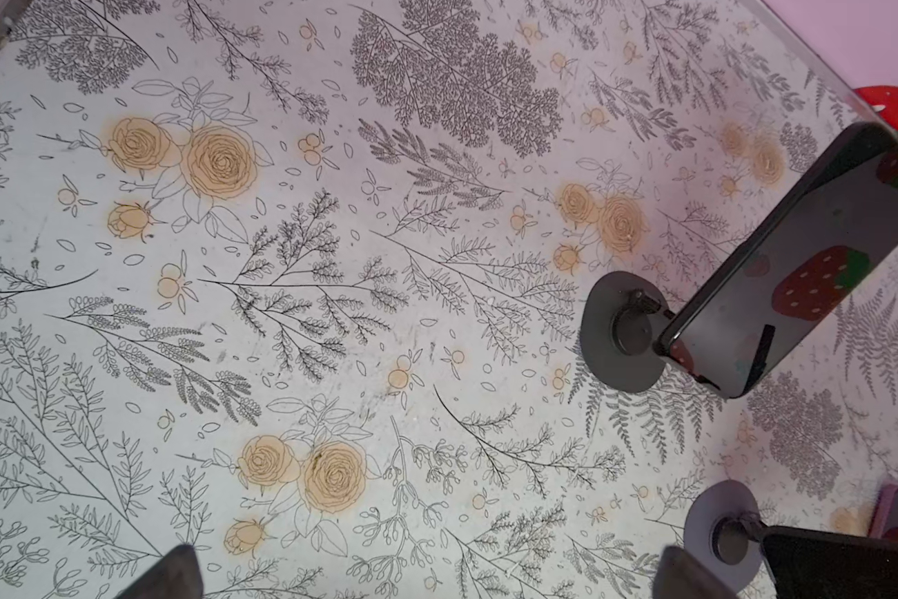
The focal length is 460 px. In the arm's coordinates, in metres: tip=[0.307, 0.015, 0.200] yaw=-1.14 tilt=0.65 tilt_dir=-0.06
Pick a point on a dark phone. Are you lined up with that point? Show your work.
Dark phone: pixel (865, 194)
Going straight down, the gripper lands at: (326, 424)
Error right in the picture: about 0.253 m
Error up in the picture: about 0.114 m
Picture right, in the arm's axes = (cos(yaw), sin(yaw)) = (cos(-1.14), sin(-1.14)) = (0.418, -0.909)
Picture up, in the arm's axes = (-sin(yaw), cos(yaw)) = (0.909, 0.418)
Move = error right * picture right + error up * picture up = 0.253 * (0.418, -0.909) + 0.114 * (0.909, 0.418) = (0.209, -0.182) m
Goal = tip + move = (0.307, 0.015) + (0.209, -0.182) = (0.516, -0.167) m
Distance to move = sqrt(0.209^2 + (-0.182)^2) = 0.277 m
Lined up (within 0.02 m)? 0.277 >= 0.02, so no
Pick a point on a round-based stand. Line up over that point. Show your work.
Round-based stand: pixel (626, 318)
Going straight down, the gripper lands at: (326, 424)
Error right in the picture: about 0.207 m
Error up in the picture: about 0.061 m
Picture right, in the arm's axes = (cos(yaw), sin(yaw)) = (cos(-1.14), sin(-1.14)) = (0.418, -0.909)
Picture up, in the arm's axes = (-sin(yaw), cos(yaw)) = (0.909, 0.418)
Move = error right * picture right + error up * picture up = 0.207 * (0.418, -0.909) + 0.061 * (0.909, 0.418) = (0.142, -0.163) m
Goal = tip + move = (0.307, 0.015) + (0.142, -0.163) = (0.449, -0.148) m
Distance to move = sqrt(0.142^2 + (-0.163)^2) = 0.216 m
Already lined up (within 0.02 m)? 0.216 >= 0.02, so no
